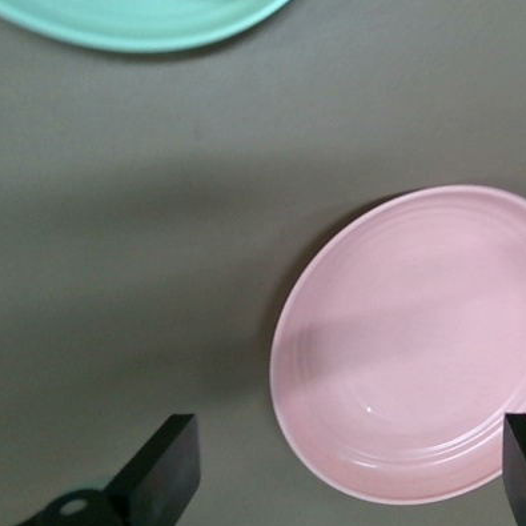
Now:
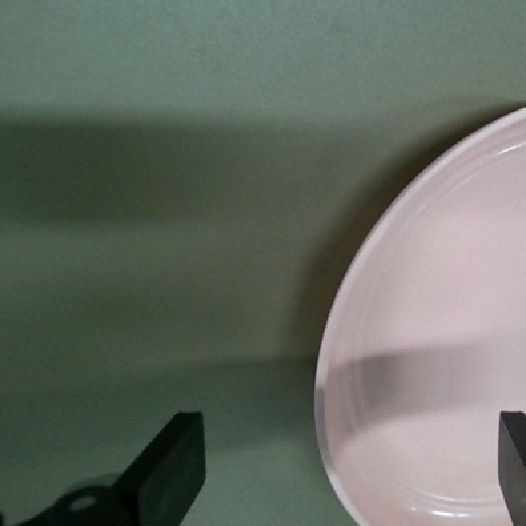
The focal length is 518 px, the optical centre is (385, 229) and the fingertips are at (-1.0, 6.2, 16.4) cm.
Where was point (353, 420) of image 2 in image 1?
[298, 379]
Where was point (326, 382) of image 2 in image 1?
[281, 346]
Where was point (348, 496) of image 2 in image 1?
[294, 441]
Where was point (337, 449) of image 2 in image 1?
[284, 399]
